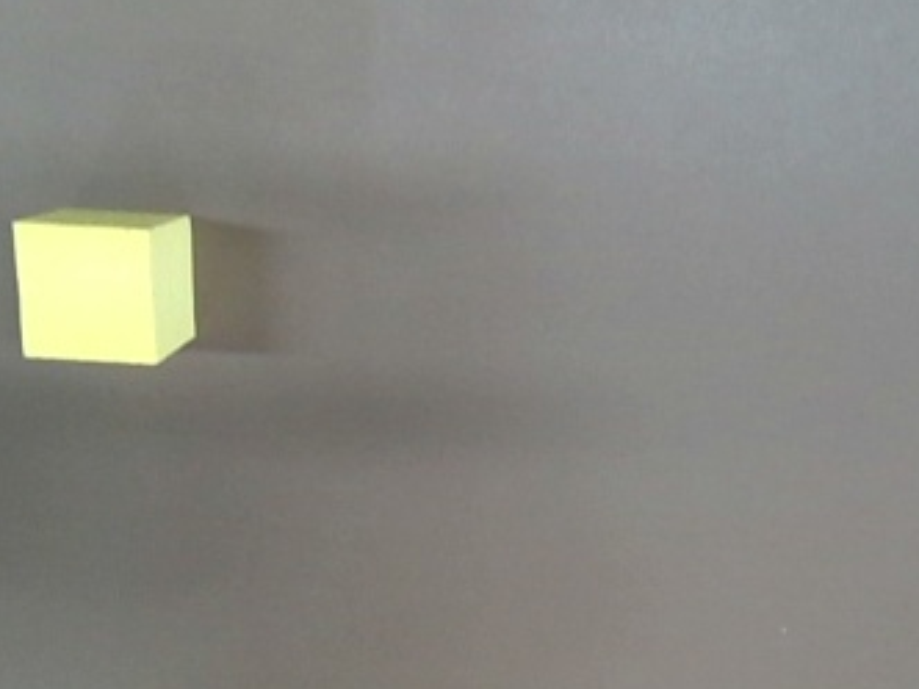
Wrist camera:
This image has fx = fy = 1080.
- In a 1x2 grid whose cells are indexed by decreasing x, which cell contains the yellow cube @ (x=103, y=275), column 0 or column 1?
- column 1
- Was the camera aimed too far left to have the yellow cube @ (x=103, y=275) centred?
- no
